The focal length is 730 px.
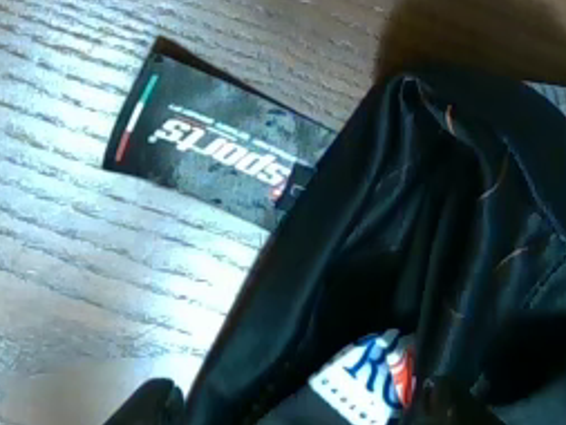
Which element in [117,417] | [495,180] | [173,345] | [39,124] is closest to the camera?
[117,417]

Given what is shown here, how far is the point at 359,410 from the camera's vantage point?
0.18 metres

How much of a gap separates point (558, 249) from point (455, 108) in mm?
38

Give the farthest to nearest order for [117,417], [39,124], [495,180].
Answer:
[39,124] → [495,180] → [117,417]

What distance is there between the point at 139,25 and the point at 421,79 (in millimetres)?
60

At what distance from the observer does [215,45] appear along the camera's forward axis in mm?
154

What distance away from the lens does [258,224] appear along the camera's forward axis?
0.581 feet

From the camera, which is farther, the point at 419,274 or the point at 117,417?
the point at 419,274

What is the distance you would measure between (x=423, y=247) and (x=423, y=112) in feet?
0.10

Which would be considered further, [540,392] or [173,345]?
[173,345]

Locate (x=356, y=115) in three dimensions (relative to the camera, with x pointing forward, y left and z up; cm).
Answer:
(16.1, -1.6, 2.2)

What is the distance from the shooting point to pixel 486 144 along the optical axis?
14.0cm

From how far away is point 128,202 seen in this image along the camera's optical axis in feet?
0.57

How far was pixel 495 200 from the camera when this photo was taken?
0.14 meters

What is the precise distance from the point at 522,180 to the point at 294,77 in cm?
5.3

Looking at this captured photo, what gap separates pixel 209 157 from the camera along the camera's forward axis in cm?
16.8

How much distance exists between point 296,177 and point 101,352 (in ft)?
0.24

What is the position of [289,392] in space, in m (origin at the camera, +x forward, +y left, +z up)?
(0.183, -0.002, -0.044)

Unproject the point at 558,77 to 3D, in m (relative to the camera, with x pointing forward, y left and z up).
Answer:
(0.161, -0.062, 0.031)

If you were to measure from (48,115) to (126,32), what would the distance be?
0.03 metres

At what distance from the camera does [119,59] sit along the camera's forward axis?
6.11 inches

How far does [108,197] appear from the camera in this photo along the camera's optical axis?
0.564 ft

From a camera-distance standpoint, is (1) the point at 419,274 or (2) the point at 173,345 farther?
(2) the point at 173,345
